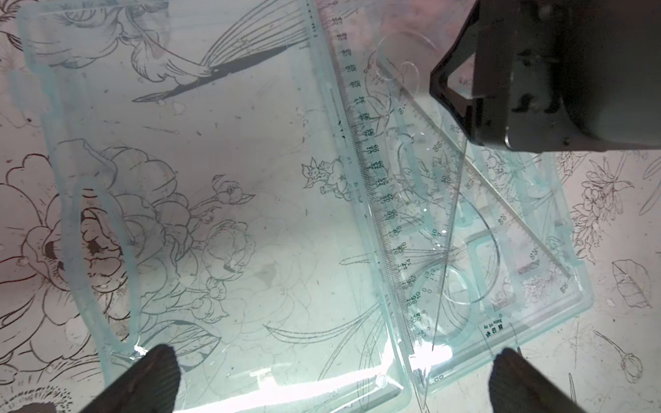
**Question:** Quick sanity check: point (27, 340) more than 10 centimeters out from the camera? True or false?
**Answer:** true

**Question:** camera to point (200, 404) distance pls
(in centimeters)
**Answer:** 19.3 centimeters

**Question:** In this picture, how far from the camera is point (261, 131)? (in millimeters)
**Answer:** 204 millimeters

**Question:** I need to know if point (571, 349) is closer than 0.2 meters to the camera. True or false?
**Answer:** false

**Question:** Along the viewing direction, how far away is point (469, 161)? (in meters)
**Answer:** 0.237 meters

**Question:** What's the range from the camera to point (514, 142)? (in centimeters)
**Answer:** 12.9 centimeters

